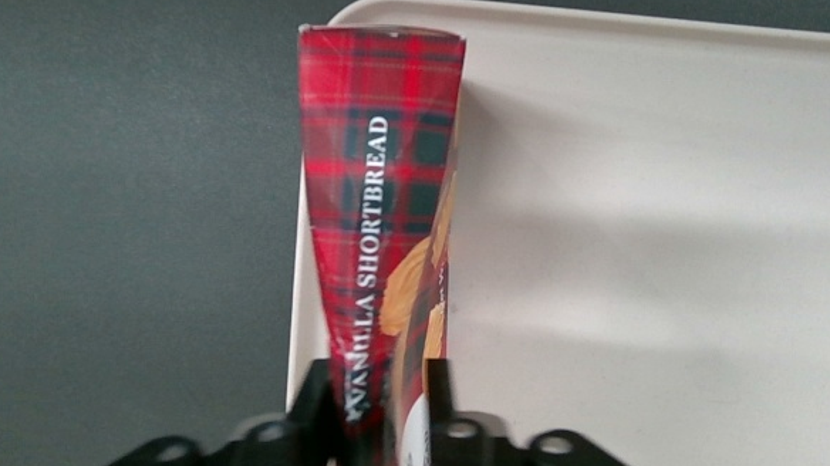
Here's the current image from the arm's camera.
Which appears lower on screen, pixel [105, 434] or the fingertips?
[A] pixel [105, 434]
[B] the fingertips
A
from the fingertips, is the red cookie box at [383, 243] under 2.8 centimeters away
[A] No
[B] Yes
A
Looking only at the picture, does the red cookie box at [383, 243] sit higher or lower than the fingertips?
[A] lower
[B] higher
B
